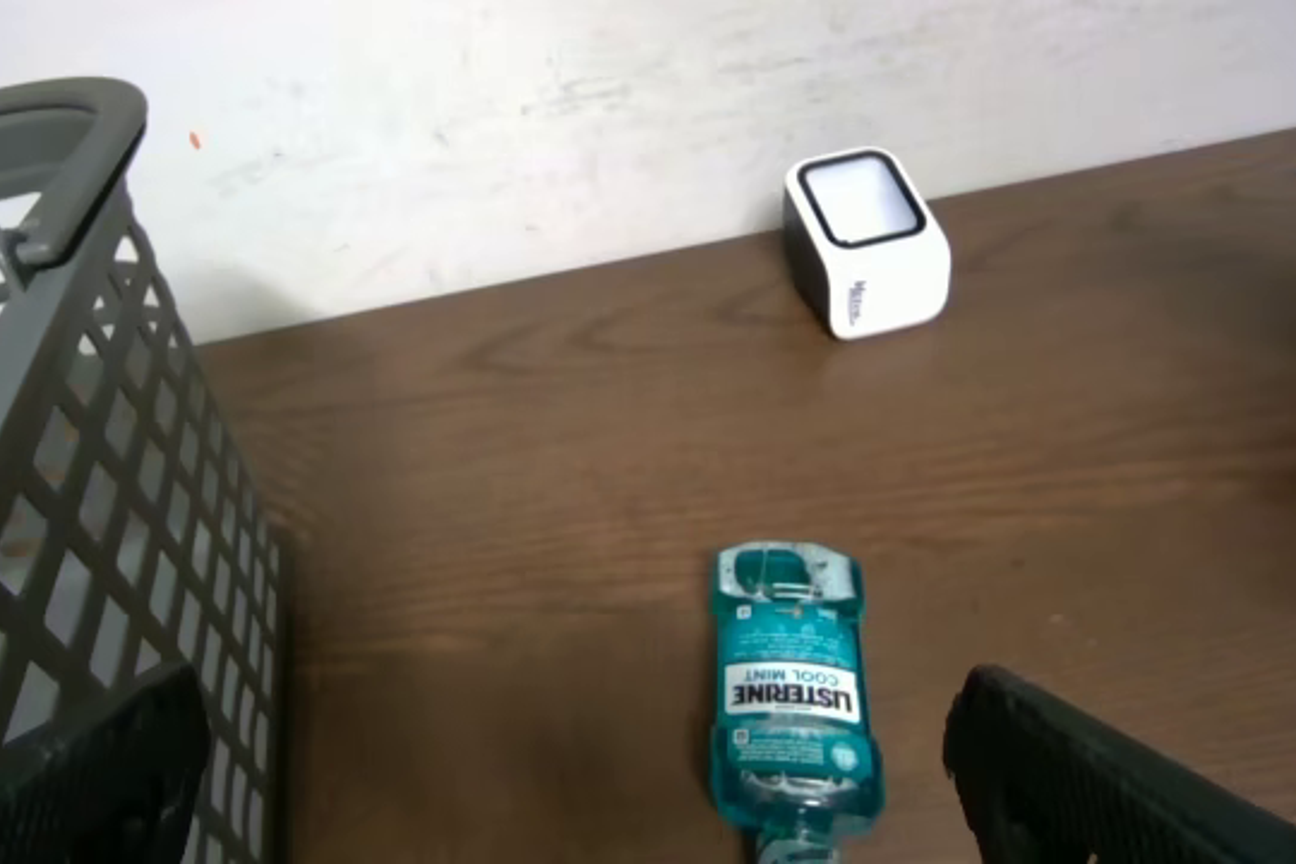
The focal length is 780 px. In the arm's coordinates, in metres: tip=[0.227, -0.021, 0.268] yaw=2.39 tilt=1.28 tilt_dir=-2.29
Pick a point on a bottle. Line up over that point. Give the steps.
Bottle: pixel (795, 781)
Where the gripper would land: below the image
Offset right in the image ≈ 0.063 m
Offset up in the image ≈ 0.088 m
Image right, in the arm's axes = (cos(yaw), sin(yaw)) = (cos(2.39), sin(2.39)) = (-0.731, 0.683)
Image up, in the arm's axes = (-sin(yaw), cos(yaw)) = (-0.683, -0.731)
Move = offset right × image right + offset up × image up = 0.063 × (-0.731, 0.683) + 0.088 × (-0.683, -0.731) = (-0.106, -0.021) m
New position = tip + move = (0.227, -0.021) + (-0.106, -0.021) = (0.121, -0.042) m
Distance to move = √((-0.106)² + (-0.021)²) = 0.108 m
Lined up already (within 0.02 m)? 0.108 ≥ 0.02, so no
